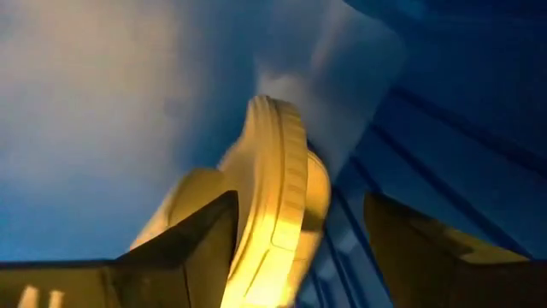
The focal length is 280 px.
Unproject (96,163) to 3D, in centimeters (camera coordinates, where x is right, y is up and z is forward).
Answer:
(-14.8, -0.7, 22.3)

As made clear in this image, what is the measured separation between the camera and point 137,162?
8.92 inches

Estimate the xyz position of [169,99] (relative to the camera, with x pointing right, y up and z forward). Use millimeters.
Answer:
(-82, 41, 207)

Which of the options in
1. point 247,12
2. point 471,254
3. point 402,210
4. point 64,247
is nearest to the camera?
point 471,254

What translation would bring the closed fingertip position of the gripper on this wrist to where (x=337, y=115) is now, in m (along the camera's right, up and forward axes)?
(0.037, 0.051, 0.120)

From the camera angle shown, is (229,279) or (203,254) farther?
(229,279)

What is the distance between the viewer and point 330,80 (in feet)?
0.710

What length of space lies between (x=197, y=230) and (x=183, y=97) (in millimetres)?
158

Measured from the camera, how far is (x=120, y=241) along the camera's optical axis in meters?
0.262

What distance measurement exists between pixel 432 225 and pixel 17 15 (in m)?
0.246

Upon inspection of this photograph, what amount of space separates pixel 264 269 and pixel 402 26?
0.191 metres

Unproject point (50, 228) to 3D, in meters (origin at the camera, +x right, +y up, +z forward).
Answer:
(-0.203, -0.066, 0.245)

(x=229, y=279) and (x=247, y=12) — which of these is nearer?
(x=229, y=279)

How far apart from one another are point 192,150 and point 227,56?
8.0 cm

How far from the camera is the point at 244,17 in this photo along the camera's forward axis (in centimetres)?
18.8

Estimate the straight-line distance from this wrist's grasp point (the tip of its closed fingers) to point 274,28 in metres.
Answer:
0.137

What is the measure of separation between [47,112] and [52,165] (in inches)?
1.77

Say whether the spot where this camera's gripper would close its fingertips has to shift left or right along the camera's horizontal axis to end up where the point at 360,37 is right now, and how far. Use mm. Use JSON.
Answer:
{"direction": "right", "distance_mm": 49}

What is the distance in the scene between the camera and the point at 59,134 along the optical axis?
0.207 meters

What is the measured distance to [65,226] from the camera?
0.245m

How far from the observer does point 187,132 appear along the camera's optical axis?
221mm

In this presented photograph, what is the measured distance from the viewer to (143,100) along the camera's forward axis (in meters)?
0.204

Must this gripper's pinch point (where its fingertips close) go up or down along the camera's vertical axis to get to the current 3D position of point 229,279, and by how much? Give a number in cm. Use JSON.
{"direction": "down", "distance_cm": 2.4}

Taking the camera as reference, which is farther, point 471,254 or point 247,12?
point 247,12

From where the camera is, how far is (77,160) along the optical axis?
0.219 metres

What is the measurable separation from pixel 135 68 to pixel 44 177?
0.398 ft

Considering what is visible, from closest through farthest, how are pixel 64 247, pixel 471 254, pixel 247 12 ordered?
1. pixel 471 254
2. pixel 247 12
3. pixel 64 247
